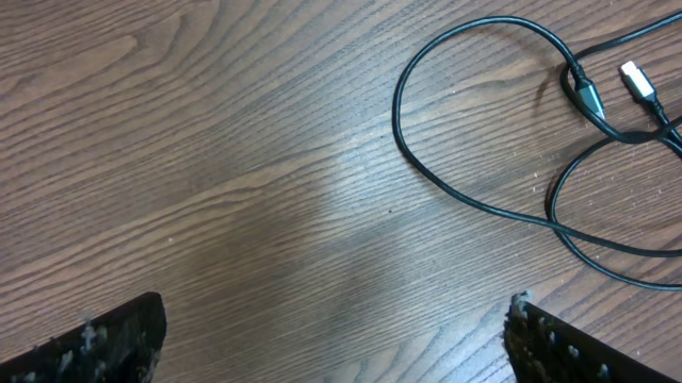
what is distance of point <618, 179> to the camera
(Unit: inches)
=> Maybe 10.2 in.
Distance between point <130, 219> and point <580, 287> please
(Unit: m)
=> Looks like 0.339 m.
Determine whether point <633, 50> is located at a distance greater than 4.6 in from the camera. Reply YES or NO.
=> YES
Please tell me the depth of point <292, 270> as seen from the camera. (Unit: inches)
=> Around 10.0 in.
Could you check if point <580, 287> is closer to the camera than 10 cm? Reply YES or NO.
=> NO
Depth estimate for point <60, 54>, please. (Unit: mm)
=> About 241 mm from the camera.
